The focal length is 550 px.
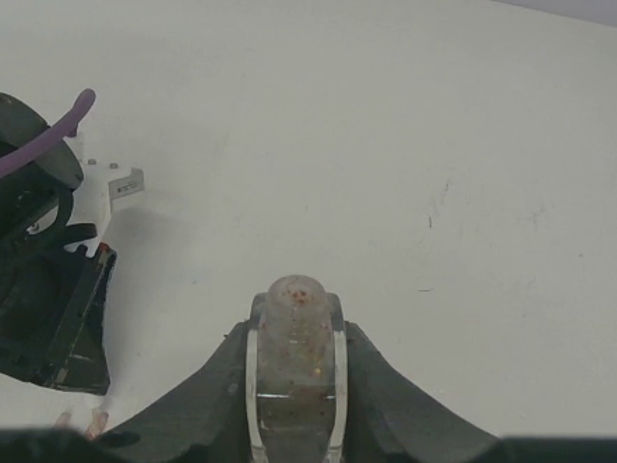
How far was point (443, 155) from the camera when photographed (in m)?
0.55

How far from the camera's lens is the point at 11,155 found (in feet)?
0.81

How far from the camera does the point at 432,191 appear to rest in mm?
532

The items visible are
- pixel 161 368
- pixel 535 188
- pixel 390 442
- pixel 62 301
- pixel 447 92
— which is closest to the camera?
pixel 390 442

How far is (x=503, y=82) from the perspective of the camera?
58.5 cm

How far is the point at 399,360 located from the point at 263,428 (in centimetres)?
37.1

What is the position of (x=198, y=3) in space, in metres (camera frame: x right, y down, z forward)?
(-0.121, -0.251, 0.615)

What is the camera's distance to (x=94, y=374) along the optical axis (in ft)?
1.30

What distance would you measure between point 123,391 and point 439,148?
373mm

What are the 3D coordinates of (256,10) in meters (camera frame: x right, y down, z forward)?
(-0.058, -0.242, 0.613)

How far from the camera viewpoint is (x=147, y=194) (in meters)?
0.52

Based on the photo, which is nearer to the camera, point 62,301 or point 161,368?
point 62,301

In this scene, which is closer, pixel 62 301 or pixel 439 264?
pixel 62 301

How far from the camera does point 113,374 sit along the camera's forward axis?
17.80 inches

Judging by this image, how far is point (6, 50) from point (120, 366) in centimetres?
36.9

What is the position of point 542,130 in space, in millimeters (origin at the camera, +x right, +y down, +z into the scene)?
(239, -103, 564)

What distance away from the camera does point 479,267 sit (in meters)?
0.50

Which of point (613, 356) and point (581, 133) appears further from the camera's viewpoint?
point (581, 133)

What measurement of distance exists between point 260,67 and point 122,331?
30.4 cm

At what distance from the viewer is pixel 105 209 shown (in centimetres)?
36.4

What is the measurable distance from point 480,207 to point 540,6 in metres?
0.26

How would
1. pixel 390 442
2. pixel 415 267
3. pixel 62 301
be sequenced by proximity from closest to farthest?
pixel 390 442 → pixel 62 301 → pixel 415 267

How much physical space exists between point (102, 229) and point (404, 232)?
273mm
